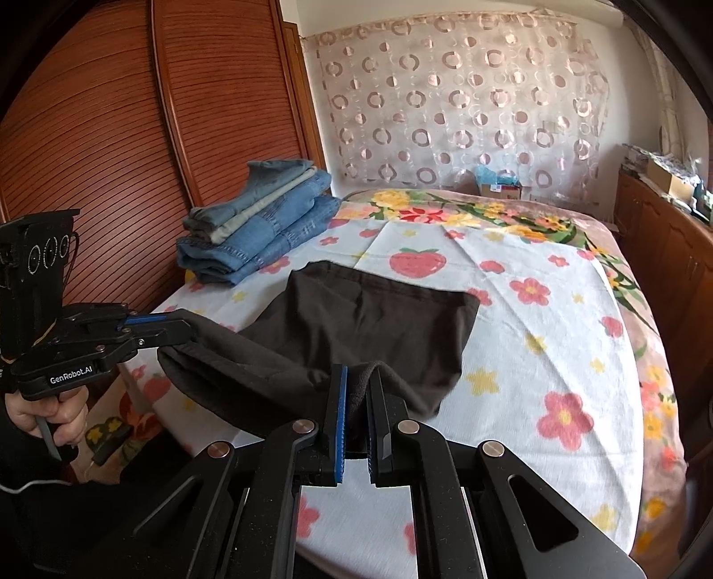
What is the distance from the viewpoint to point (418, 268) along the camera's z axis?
358mm

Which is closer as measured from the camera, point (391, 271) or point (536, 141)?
point (391, 271)

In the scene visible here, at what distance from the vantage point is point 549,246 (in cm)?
34.8

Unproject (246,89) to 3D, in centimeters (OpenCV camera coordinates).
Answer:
(-47.0, -93.7, 85.7)

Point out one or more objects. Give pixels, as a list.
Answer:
- wooden wardrobe (133, 133)

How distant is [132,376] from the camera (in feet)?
0.89

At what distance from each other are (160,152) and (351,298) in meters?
0.92

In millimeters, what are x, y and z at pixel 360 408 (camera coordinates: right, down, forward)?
(2, 41, 106)

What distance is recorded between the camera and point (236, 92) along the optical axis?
823mm

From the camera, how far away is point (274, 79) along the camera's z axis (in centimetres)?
95.7

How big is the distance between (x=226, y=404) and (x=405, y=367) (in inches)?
5.69

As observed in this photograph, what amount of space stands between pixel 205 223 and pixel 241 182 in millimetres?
780

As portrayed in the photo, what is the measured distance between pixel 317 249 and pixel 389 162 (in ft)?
6.29

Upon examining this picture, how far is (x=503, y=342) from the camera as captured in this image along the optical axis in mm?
235

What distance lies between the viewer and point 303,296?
30.5cm

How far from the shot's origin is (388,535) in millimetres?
128

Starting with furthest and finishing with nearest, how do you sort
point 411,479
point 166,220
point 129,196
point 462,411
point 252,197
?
point 166,220 > point 129,196 > point 252,197 > point 462,411 > point 411,479

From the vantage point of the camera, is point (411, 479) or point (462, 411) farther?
point (462, 411)
